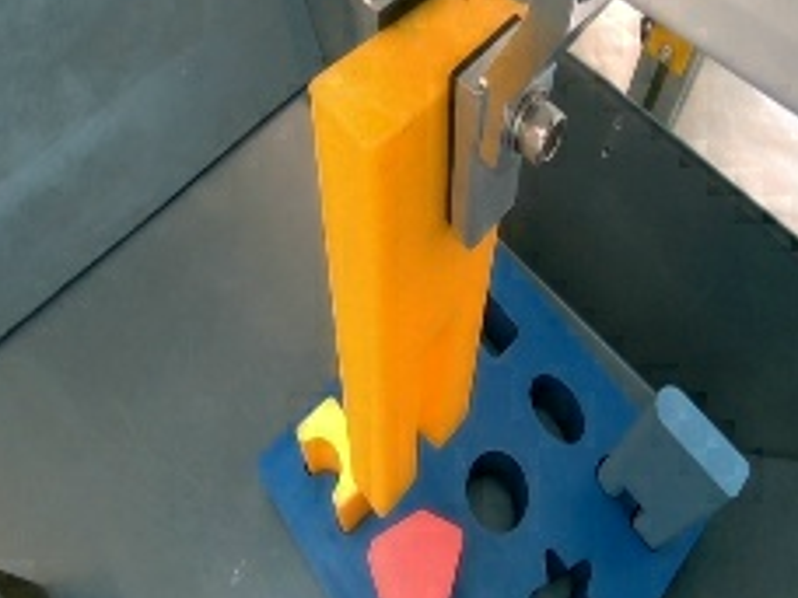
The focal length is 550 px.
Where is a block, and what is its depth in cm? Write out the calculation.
Position in the image: (414, 568)
Opposite edges: (371, 571), (453, 589)
Size in the image = √((453 - 371)² + (589 - 571)²) = 84 px
Physical size ≈ 4.6 cm
Distance from the camera = focal length · physical size / size in the image = 550 · 4.6 / 84 = 30.1 cm
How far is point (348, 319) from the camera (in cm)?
15.7
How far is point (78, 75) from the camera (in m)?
0.473
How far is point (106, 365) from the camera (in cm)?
45.5
